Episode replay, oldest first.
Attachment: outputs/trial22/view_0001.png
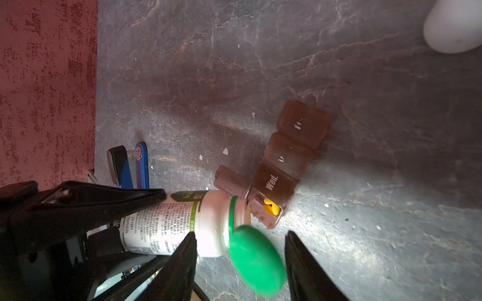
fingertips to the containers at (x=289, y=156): 8.4 cm
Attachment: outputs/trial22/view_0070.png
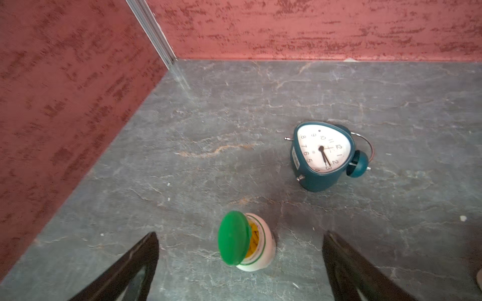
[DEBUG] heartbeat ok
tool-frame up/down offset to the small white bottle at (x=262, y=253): 6.7 cm down
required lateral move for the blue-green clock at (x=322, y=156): right
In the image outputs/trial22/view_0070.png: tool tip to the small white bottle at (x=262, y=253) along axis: 3.6 cm
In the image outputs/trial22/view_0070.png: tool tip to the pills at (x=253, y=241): 5.8 cm
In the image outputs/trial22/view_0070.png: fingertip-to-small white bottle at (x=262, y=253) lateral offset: 2.4 cm to the right
